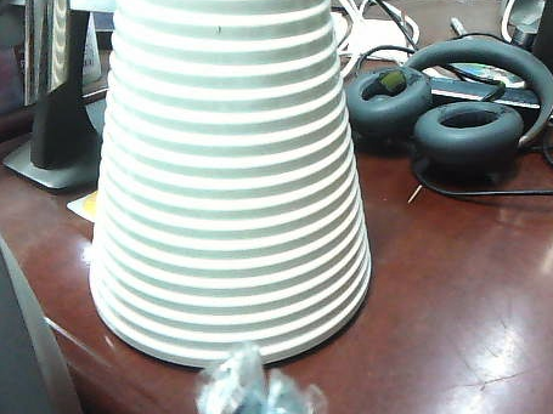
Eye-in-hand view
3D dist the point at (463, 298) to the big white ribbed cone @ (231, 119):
19.1 cm
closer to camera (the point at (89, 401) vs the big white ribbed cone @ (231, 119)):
The big white ribbed cone @ (231, 119)
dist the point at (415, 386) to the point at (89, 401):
16.2 cm
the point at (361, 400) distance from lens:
27.5 cm
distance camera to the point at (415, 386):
28.0 cm
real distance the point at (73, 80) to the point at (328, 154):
23.7 cm
